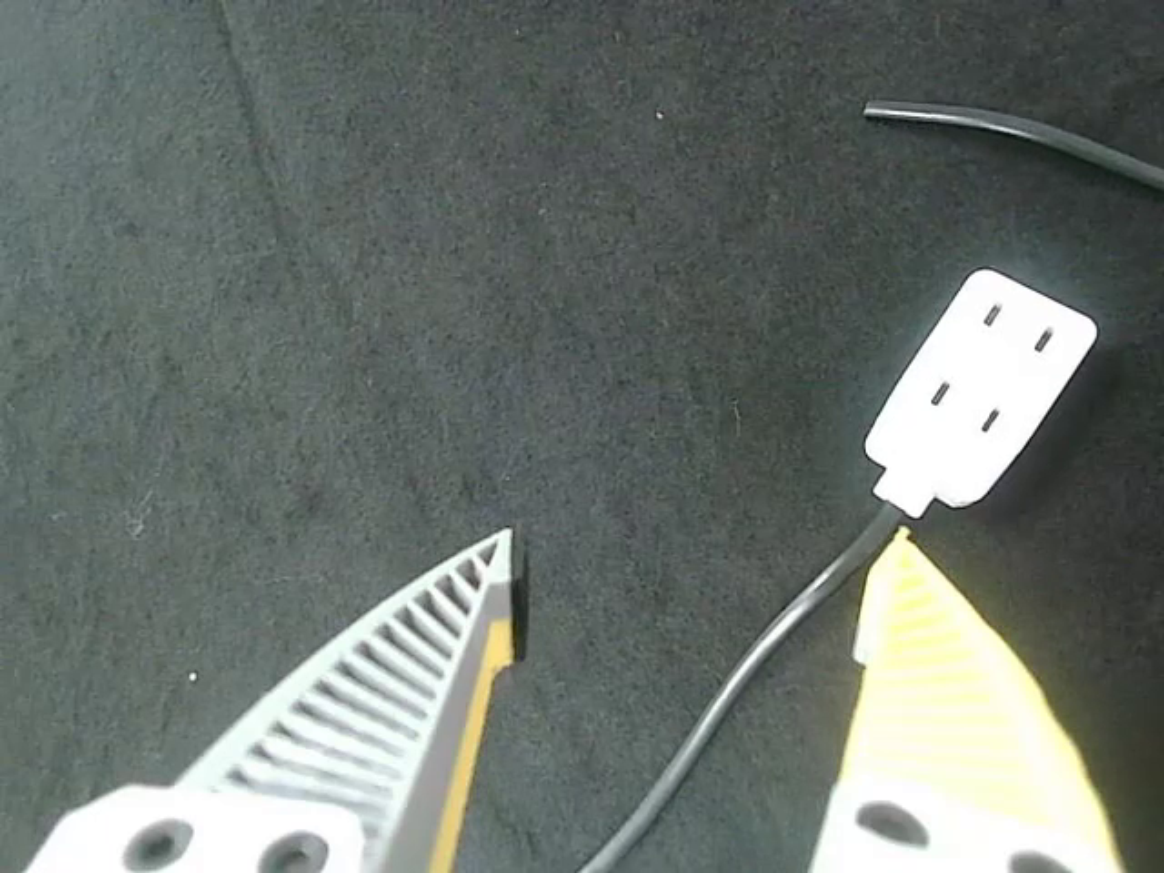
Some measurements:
[INFO] the white plug at (988,373) overall length: 0.057 m
